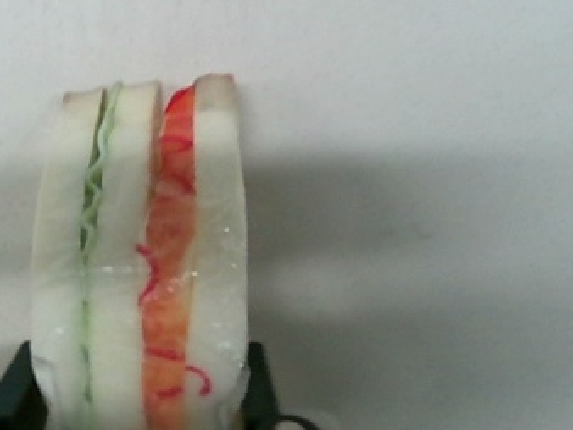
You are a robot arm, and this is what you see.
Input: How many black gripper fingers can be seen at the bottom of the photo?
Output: There are two black gripper fingers.
Input: From the point located at 461,85, how far is the sandwich located at 139,307 (cm)? Just the number.
Output: 12.5
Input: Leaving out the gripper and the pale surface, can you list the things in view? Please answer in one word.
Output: Sandwich
Input: what is distance of the sandwich located at 139,307 to the camera
(in cm) Just the number.
Output: 13.8
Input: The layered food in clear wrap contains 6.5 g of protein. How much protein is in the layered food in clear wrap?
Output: It contains 6.5 g of protein.
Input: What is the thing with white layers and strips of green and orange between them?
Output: A wrapped sandwich
